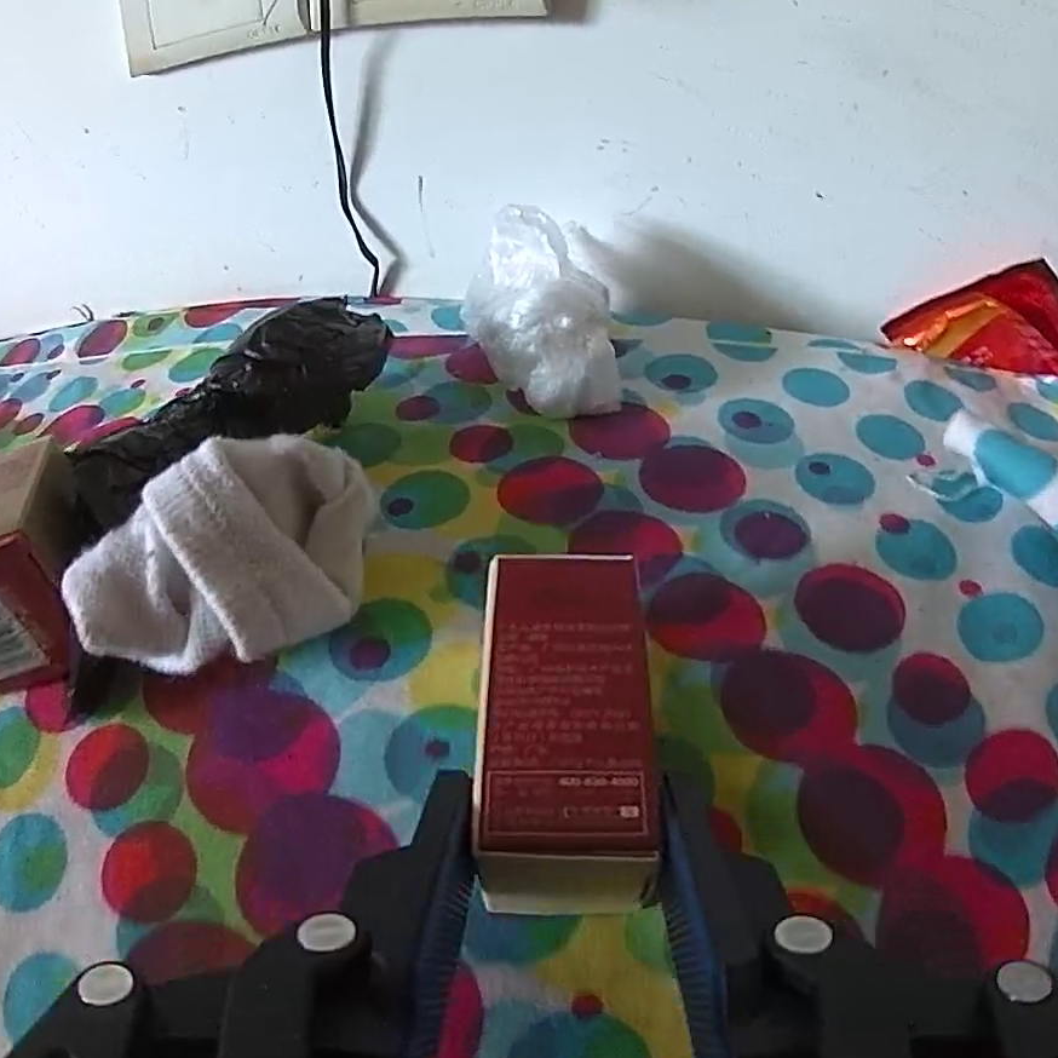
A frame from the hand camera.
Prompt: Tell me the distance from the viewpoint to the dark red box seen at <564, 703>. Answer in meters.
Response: 0.113 m.

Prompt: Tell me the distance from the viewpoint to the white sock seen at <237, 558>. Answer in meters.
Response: 0.137 m.

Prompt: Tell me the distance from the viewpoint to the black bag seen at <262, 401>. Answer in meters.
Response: 0.177 m.

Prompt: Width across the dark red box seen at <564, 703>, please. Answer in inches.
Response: 1.0 in.

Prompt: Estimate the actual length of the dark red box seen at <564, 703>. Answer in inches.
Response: 2.4 in.

